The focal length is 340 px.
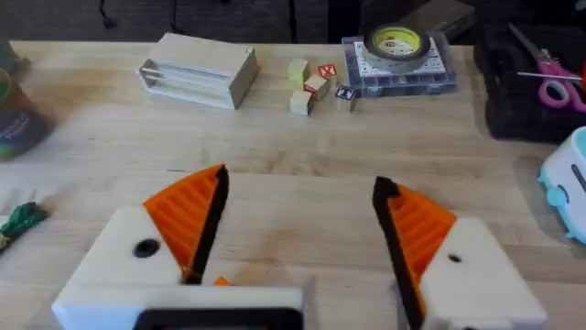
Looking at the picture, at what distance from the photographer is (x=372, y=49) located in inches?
22.58

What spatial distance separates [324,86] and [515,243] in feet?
1.201

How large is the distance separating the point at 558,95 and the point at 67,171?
30.01 inches

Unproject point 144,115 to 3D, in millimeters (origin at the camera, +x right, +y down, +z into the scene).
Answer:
(-272, -79, 597)

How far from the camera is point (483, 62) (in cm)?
58.0

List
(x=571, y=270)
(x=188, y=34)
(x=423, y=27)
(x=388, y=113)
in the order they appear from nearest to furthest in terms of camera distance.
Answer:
(x=571, y=270)
(x=388, y=113)
(x=423, y=27)
(x=188, y=34)

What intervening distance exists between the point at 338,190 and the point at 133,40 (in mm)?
2211

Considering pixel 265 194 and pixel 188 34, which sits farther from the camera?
pixel 188 34

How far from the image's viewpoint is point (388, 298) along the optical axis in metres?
0.408

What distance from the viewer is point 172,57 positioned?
603 mm

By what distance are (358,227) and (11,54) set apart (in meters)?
0.752

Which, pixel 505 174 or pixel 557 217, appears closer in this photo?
pixel 557 217

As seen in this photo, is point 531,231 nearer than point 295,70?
Yes

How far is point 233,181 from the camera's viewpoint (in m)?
0.511

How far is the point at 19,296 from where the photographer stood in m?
0.432

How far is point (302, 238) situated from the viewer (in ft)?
1.494

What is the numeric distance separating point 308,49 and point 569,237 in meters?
0.523

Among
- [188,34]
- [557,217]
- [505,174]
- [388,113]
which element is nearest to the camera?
[557,217]

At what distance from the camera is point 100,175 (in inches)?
20.87

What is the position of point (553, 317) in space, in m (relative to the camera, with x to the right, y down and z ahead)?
(0.297, 0.183, 0.388)

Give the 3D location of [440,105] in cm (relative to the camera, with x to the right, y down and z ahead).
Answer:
(24.7, -9.3, 57.5)

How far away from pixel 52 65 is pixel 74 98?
0.130 meters

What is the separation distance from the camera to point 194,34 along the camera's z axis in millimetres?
2195
